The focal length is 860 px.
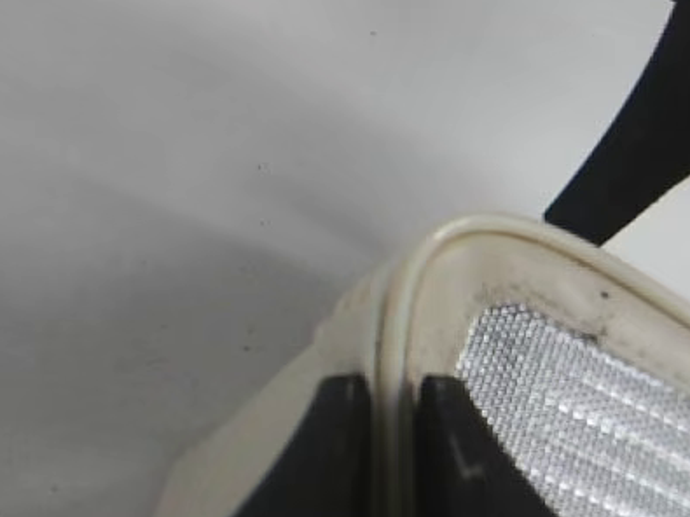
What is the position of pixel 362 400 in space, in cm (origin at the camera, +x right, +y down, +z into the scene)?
(0.2, 1.8, 11.0)

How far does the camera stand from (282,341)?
0.983 feet

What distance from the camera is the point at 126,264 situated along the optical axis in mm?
290

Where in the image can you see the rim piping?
(516, 227)

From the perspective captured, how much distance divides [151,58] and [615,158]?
19.1 centimetres

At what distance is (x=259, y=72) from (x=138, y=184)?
68 mm

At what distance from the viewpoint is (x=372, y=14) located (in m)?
0.360

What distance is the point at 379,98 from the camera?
34.7cm

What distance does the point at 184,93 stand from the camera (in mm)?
318

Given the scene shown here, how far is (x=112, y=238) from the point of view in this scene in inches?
11.46

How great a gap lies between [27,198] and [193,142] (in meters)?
0.060

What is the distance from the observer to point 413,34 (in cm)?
36.4

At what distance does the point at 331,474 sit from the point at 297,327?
0.212 m

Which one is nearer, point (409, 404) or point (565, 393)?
point (409, 404)

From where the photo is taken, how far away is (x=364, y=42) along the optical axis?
35.4 cm

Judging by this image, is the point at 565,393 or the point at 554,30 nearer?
the point at 565,393

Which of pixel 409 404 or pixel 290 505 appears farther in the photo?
pixel 409 404

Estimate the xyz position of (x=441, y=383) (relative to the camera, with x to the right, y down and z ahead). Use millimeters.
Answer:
(13, 16, 115)
